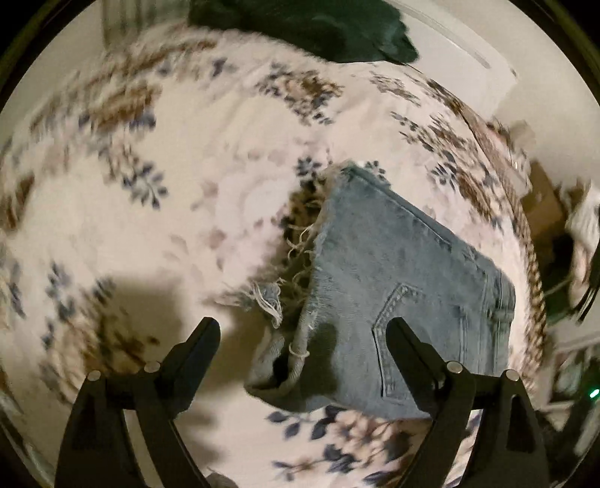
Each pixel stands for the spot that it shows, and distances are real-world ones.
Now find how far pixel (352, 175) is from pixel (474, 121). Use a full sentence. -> Taking depth into account, pixel (474, 121) and pixel (352, 175) are 122.2 cm apart.
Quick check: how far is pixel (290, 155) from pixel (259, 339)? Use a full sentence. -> Measured in 3D, the distance from pixel (290, 155) to pixel (259, 339) is 30.9 cm.
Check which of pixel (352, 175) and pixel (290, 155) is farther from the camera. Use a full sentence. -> Seen from the camera, of pixel (352, 175) and pixel (290, 155) the further one is pixel (290, 155).
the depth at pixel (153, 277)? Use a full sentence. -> The camera is separated from pixel (153, 277) by 26.6 cm.
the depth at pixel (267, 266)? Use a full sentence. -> Looking through the camera, pixel (267, 266) is about 31.0 cm away.
